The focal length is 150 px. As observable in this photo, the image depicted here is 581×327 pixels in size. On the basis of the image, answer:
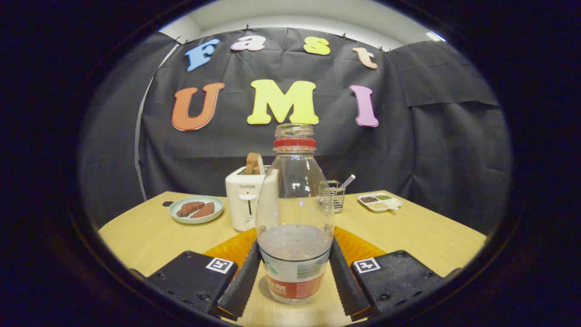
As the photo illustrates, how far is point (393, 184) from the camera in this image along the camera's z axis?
795 millimetres

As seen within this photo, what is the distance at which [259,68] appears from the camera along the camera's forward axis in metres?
0.630

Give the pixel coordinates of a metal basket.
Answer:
(335, 195)

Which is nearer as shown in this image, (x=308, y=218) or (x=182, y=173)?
(x=308, y=218)

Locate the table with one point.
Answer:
(150, 235)

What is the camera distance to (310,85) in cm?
67.7

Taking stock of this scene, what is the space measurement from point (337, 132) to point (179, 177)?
2.794 ft

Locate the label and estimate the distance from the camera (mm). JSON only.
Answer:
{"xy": [295, 277], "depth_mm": 88}

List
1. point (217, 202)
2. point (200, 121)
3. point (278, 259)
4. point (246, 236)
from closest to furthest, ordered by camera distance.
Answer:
point (278, 259), point (246, 236), point (217, 202), point (200, 121)

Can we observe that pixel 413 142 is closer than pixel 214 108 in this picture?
No

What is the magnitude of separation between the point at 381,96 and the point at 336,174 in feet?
2.226

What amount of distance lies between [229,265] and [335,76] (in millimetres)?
981

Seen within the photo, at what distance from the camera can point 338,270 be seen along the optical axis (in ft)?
0.243

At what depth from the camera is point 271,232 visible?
9.2 cm

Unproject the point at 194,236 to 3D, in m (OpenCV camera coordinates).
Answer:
(-0.233, 0.179, 0.250)

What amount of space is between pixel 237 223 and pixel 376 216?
0.401 metres

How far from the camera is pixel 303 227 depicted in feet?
0.296

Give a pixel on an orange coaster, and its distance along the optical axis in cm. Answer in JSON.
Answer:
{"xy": [231, 250], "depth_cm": 8.8}

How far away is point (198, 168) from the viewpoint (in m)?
0.617

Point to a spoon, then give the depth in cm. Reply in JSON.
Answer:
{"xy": [347, 181], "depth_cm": 42.3}

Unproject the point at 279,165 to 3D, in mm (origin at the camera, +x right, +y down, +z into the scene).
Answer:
(-11, -3, 102)

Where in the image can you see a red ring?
(294, 142)

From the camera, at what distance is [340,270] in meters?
0.070
